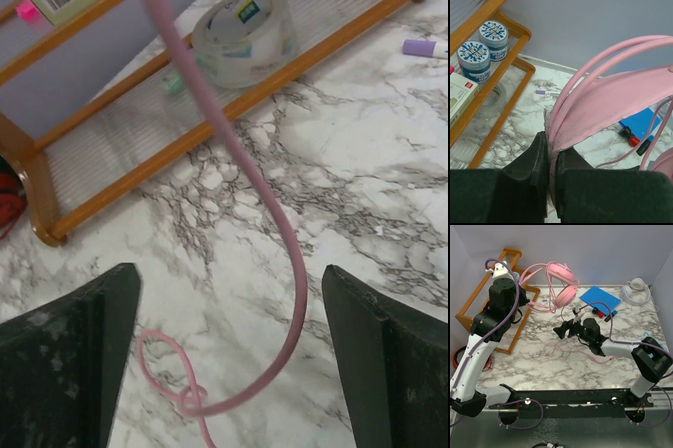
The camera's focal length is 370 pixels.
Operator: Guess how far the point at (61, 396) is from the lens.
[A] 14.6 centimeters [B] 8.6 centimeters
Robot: [B] 8.6 centimeters
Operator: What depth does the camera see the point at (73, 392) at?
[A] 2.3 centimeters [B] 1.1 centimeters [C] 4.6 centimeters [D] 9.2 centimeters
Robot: [D] 9.2 centimeters
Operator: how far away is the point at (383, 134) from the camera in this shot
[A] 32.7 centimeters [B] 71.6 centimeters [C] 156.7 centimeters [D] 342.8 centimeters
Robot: [A] 32.7 centimeters
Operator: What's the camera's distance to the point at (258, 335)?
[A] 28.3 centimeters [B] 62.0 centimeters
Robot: [A] 28.3 centimeters
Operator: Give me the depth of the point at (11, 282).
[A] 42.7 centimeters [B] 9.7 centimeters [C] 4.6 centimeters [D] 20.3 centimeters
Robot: [A] 42.7 centimeters
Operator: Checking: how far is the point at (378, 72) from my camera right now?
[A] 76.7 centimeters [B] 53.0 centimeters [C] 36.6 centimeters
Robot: [C] 36.6 centimeters
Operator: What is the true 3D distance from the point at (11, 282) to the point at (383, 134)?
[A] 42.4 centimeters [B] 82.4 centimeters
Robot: [A] 42.4 centimeters
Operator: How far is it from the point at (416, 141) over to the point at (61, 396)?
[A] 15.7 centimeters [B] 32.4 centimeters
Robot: [B] 32.4 centimeters
